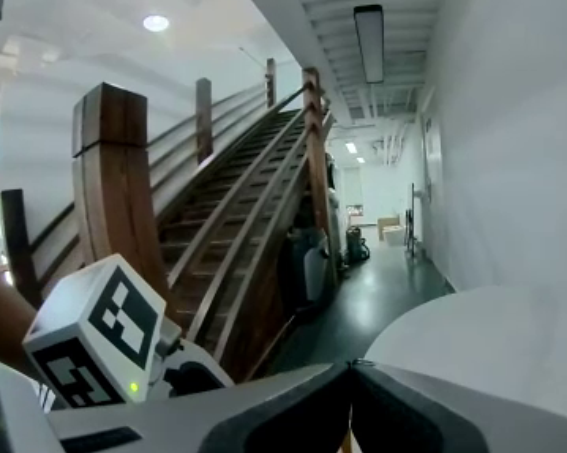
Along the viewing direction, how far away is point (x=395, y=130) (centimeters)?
341.1 cm

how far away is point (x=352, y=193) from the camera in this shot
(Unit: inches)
154.7 in

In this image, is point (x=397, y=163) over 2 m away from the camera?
yes

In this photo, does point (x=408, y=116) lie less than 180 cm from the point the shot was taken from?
no

